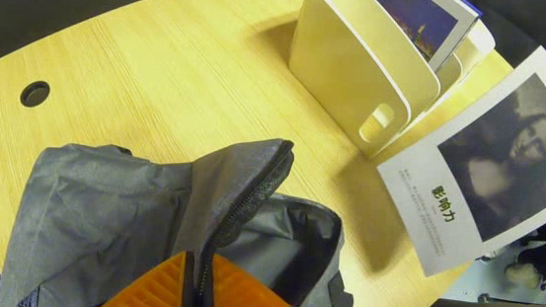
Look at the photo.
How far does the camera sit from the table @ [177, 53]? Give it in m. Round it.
0.50 meters
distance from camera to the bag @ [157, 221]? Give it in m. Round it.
0.34 meters
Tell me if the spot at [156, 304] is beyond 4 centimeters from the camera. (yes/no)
Yes
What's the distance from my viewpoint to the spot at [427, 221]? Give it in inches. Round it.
12 inches
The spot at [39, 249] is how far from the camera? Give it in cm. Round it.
28 centimeters
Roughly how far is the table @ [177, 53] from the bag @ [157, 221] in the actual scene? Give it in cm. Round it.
33 centimeters
